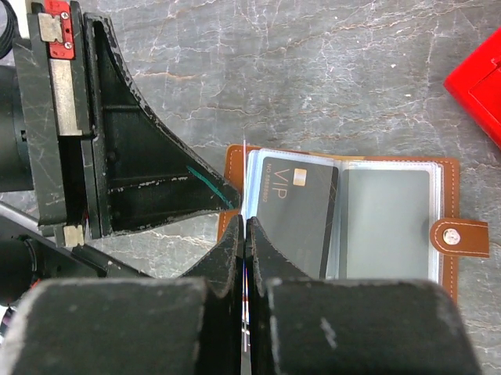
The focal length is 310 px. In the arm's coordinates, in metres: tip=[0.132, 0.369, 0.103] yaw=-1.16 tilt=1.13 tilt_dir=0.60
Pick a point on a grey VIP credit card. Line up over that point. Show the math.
Grey VIP credit card: pixel (298, 191)
Going straight down, the gripper lands at: (276, 231)
Offset right in the picture ≈ 0.015 m
Offset up in the picture ≈ 0.027 m
Picture right, in the arm's axes = (cos(yaw), sin(yaw)) = (cos(-1.16), sin(-1.16)) = (0.399, -0.917)
Picture up, in the arm's axes = (-sin(yaw), cos(yaw)) = (0.917, 0.399)
Move = offset right × picture right + offset up × picture up = 0.015 × (0.399, -0.917) + 0.027 × (0.917, 0.399) = (0.031, -0.003) m
Goal = tip + move = (0.132, 0.369) + (0.031, -0.003) = (0.163, 0.366) m
Distance to move = √(0.031² + (-0.003)²) = 0.031 m
Lined up to begin with (within 0.02 m)? 0.031 ≥ 0.02, so no
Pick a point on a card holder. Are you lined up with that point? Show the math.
Card holder: pixel (455, 237)
Going straight down, the gripper lands at: (276, 231)
Offset right in the picture ≈ 0.103 m
Offset up in the picture ≈ -0.006 m
Picture right, in the arm's axes = (cos(yaw), sin(yaw)) = (cos(-1.16), sin(-1.16)) = (0.399, -0.917)
Picture up, in the arm's axes = (-sin(yaw), cos(yaw)) = (0.917, 0.399)
Move = offset right × picture right + offset up × picture up = 0.103 × (0.399, -0.917) + (-0.006) × (0.917, 0.399) = (0.036, -0.097) m
Goal = tip + move = (0.132, 0.369) + (0.036, -0.097) = (0.168, 0.272) m
Distance to move = √(0.036² + (-0.097)²) = 0.103 m
Lined up (within 0.02 m)? 0.103 ≥ 0.02, so no
